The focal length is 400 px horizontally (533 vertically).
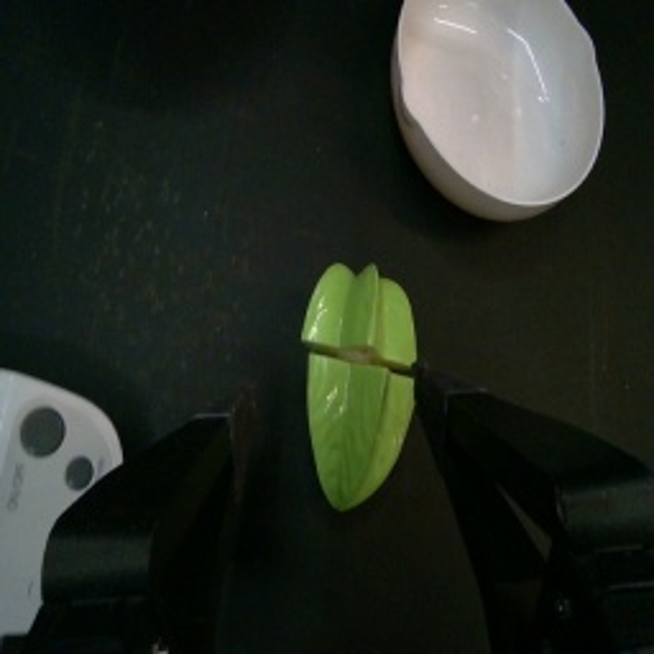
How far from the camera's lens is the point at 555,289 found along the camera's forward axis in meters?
0.22

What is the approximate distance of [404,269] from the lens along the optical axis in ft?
0.67

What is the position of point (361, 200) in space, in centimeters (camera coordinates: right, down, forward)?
(1.7, -5.0, 20.5)

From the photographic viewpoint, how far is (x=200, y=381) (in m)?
0.18

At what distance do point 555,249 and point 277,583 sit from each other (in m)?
0.20

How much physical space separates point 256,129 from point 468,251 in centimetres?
12.0

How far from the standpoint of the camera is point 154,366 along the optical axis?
0.568ft

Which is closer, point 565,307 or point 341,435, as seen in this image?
point 341,435

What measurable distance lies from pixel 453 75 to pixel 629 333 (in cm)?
15.0

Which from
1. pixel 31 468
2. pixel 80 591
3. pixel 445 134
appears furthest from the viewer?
pixel 445 134

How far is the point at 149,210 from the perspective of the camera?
0.597ft

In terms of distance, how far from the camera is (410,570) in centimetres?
18.3

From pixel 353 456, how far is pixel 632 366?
173 millimetres

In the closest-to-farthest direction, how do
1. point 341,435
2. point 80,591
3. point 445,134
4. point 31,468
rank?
point 80,591, point 31,468, point 341,435, point 445,134

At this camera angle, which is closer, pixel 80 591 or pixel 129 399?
pixel 80 591

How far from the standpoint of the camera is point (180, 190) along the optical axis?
0.19 meters

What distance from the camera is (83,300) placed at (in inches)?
6.69

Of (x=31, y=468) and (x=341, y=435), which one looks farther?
(x=341, y=435)

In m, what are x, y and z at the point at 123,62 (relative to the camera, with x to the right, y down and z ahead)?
(-0.097, -0.096, 0.189)

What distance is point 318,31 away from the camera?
0.21m

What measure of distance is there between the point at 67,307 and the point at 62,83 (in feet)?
0.26

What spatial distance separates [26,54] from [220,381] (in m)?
0.14

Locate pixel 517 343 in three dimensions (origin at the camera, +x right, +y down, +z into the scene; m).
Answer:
(0.100, 0.005, 0.211)
